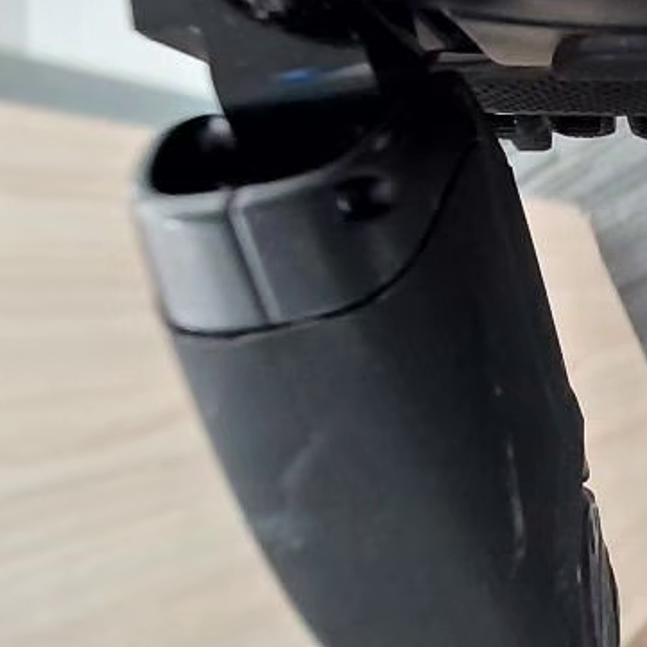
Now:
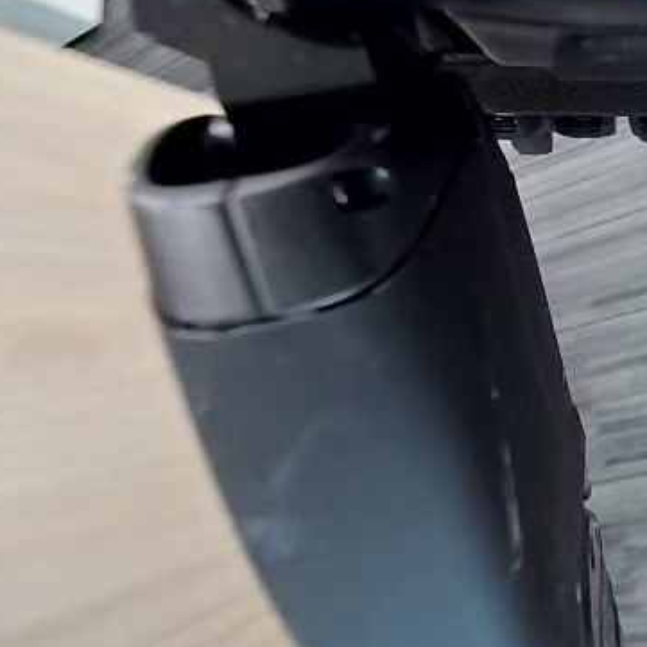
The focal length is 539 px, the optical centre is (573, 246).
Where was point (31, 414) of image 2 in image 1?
hidden
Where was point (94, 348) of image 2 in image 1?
hidden
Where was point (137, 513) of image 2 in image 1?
hidden
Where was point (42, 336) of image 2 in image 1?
hidden
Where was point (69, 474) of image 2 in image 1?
hidden
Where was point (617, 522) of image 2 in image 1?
out of view
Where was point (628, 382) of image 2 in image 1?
out of view
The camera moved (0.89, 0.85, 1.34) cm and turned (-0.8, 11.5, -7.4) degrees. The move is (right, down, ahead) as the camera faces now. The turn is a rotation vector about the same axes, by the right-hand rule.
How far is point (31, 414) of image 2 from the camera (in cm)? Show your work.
Match in image 1: hidden, so can't triangulate
Depth: about 27.7 cm
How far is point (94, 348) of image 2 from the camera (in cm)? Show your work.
Match in image 1: hidden, so can't triangulate
Depth: about 31.2 cm
